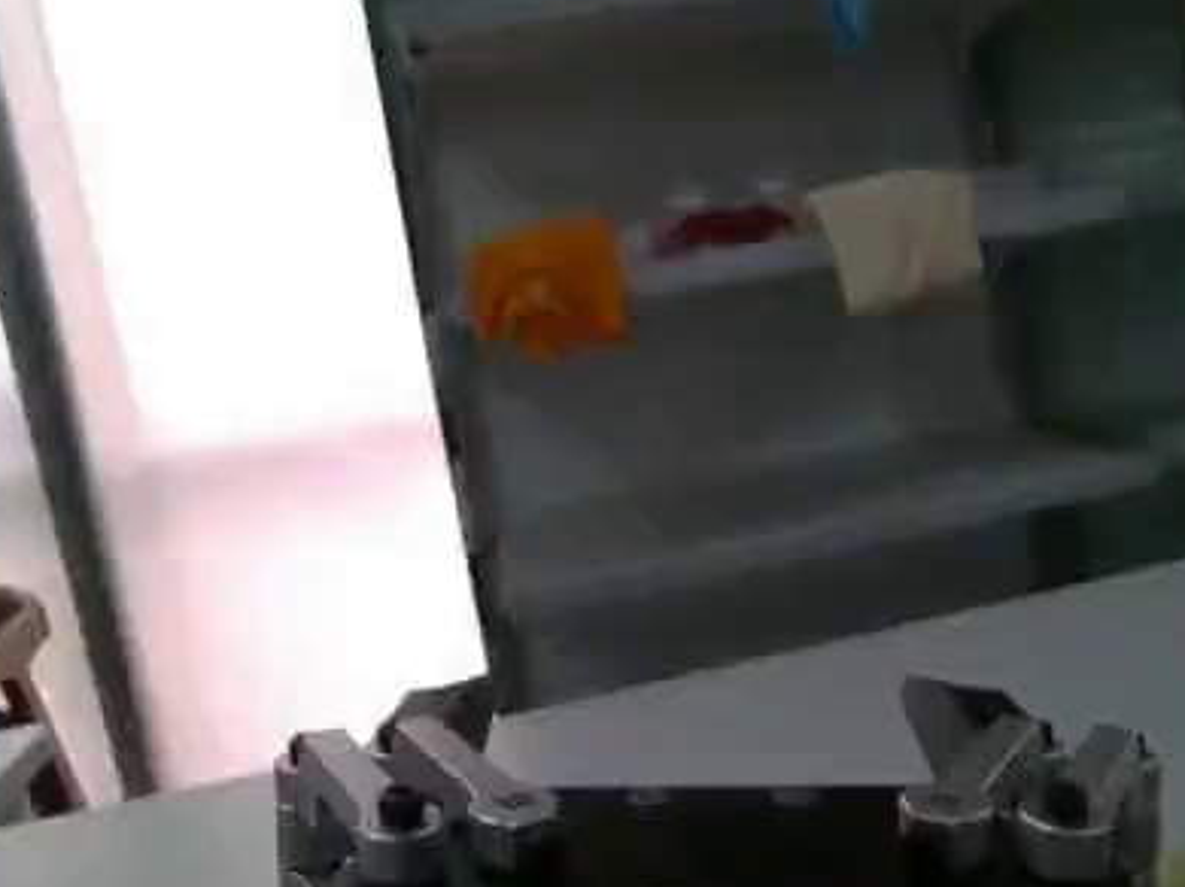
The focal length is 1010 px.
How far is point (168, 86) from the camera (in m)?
1.645
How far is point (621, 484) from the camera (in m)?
1.602
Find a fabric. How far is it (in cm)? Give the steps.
Location: (897, 217)
Opposite edges: (885, 173), (913, 297)
Span in pixels = √((913 - 885)² + (297 - 173)²) = 127 px
True span ≈ 15.8 cm
Depth = focal length × true span / span in pixels = 1010 × 15.8 / 127 = 125.7 cm
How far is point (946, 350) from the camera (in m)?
1.658
